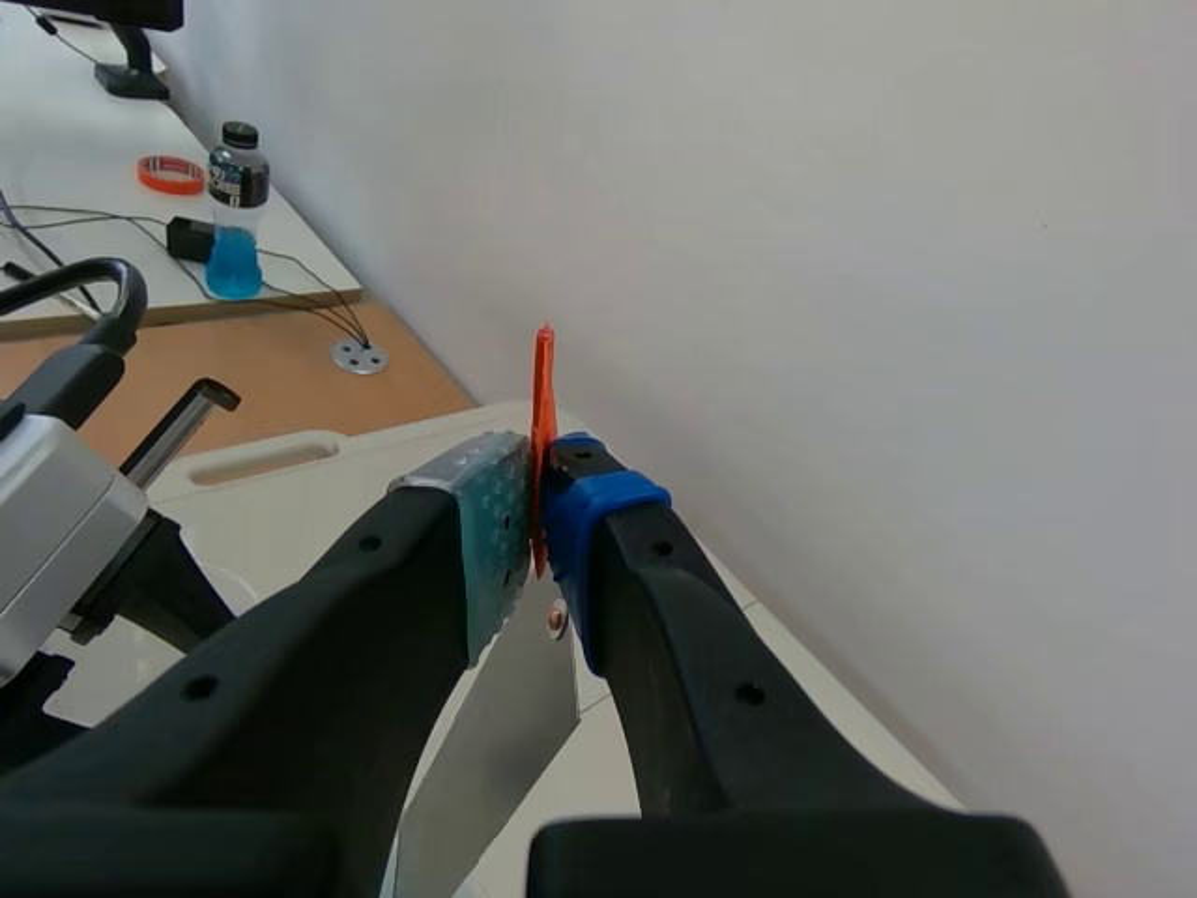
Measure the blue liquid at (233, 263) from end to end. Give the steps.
Physical size ≈ 9.3 cm
Opposite edges: (233, 229), (233, 298)
Apparent size = 298 - 229 = 69 px
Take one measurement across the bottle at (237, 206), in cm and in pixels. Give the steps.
Physical size ≈ 22.6 cm
Opposite edges: (236, 298), (239, 122)
Apparent size = √((239 - 236)² + (298 - 122)²) = 176 px
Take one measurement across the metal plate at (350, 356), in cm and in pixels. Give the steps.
Physical size ≈ 7.3 cm
Opposite edges: (331, 350), (386, 364)
Apparent size = √((386 - 331)² + (364 - 350)²) = 57 px
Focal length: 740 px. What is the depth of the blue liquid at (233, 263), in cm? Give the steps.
Depth = focal length × physical size / apparent size = 740 × 9.3 / 69 = 99.7 cm
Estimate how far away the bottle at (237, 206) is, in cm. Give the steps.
Depth = focal length × physical size / apparent size = 740 × 22.6 / 176 = 95.0 cm
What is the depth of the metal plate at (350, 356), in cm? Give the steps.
Depth = focal length × physical size / apparent size = 740 × 7.3 / 57 = 94.8 cm
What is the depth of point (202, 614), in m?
0.23
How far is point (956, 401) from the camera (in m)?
0.56
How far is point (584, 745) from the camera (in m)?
0.43
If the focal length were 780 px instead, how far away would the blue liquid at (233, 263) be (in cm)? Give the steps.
Depth = focal length × physical size / apparent size = 780 × 9.3 / 69 = 105.1 cm
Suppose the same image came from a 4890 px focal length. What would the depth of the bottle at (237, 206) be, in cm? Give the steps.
Depth = focal length × physical size / apparent size = 4890 × 22.6 / 176 = 627.9 cm
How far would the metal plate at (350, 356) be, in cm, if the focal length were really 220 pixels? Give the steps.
Depth = focal length × physical size / apparent size = 220 × 7.3 / 57 = 28.2 cm
